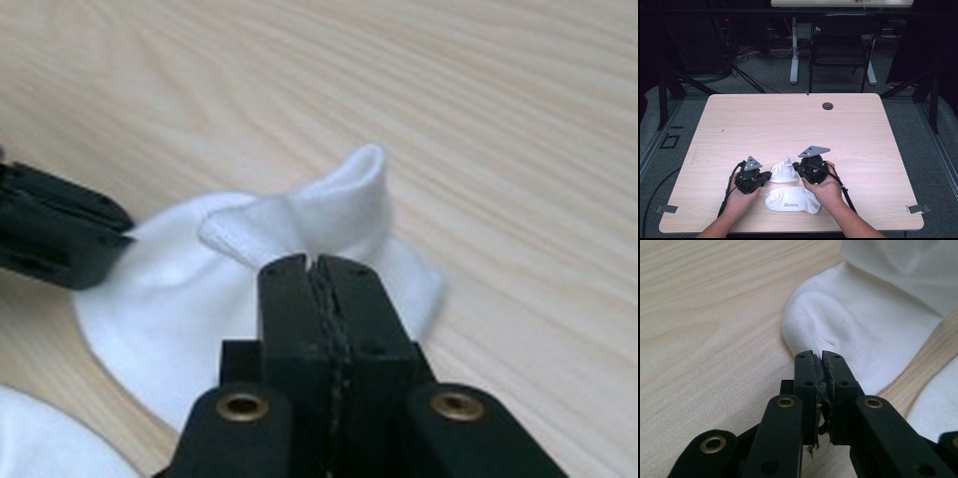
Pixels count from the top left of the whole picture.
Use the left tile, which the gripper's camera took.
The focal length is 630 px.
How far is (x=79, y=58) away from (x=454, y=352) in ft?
0.64

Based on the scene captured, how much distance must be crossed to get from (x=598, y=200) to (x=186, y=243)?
134 millimetres

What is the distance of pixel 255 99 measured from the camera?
243 millimetres

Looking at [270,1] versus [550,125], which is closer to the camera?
[550,125]

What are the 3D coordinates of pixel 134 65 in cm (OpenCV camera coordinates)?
(-7.7, -7.2, 25.7)

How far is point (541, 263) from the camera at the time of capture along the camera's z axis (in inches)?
7.84

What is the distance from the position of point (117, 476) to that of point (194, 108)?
0.460ft

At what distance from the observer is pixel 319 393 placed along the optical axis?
75mm

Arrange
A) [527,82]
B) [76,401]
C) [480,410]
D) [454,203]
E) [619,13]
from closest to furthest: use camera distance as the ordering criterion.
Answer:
[480,410] → [76,401] → [454,203] → [527,82] → [619,13]

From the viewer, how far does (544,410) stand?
0.567ft

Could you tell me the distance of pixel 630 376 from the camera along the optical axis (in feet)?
0.59

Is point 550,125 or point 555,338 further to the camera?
point 550,125

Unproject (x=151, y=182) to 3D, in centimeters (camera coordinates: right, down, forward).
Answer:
(-6.0, -2.0, 22.0)

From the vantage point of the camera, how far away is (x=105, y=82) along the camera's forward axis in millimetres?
251

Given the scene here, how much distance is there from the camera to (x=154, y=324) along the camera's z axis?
184 mm

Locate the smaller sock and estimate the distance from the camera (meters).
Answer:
(194, 303), 0.186 meters

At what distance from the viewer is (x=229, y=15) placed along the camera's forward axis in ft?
0.89

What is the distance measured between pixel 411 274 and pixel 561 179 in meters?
0.07
